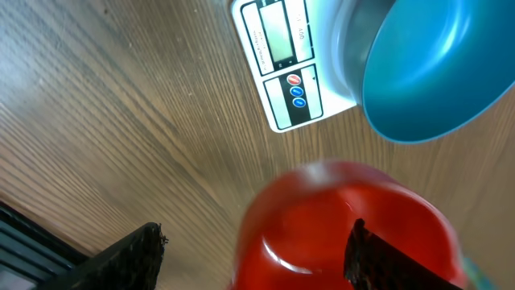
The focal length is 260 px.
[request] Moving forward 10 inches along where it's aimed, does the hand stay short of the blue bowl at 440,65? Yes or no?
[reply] no
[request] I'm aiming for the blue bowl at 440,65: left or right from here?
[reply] right
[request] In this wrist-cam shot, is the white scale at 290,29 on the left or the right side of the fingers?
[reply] right
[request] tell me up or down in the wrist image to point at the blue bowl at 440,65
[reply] up
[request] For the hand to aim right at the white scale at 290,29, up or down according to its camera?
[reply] up
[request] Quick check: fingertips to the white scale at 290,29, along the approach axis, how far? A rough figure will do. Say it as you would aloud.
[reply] seven inches
